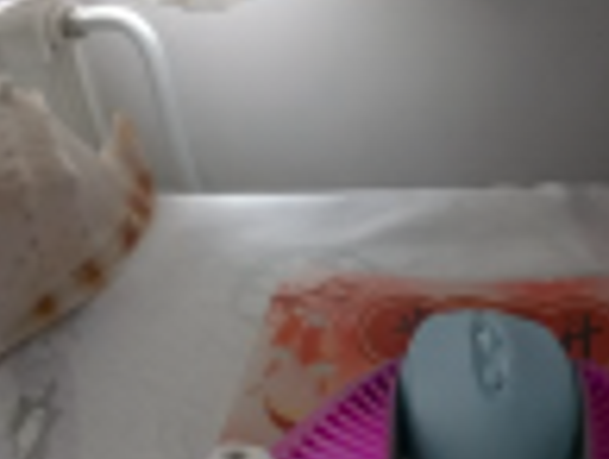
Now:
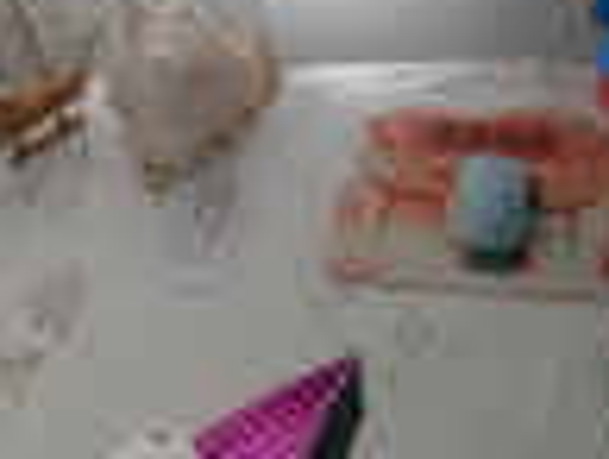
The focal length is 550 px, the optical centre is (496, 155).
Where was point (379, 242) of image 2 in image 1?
out of view
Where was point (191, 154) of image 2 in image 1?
[7, 325]
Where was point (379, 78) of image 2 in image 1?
[301, 218]
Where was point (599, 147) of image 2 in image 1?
out of view
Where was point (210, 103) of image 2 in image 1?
[24, 249]
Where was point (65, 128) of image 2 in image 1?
out of view
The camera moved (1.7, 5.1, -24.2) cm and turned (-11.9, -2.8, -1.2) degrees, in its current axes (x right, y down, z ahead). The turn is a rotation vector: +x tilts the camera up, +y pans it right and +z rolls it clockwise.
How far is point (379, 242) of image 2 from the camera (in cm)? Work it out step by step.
In image 1: out of view, so can't triangulate
Depth ≈ 45.1 cm
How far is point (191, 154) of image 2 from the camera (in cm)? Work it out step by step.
In image 1: (7, 325)
Lens distortion: too large to triangulate
Depth ≈ 47.7 cm
